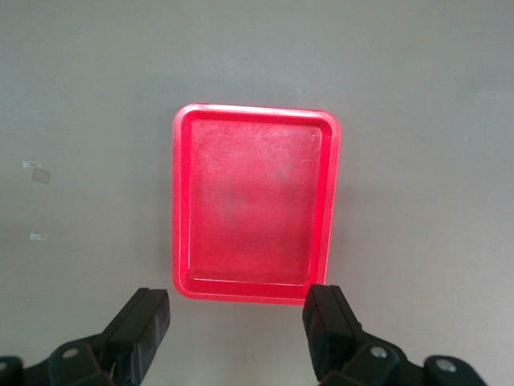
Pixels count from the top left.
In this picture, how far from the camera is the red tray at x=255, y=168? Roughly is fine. 53 cm.
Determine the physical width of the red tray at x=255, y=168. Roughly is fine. 26 cm.
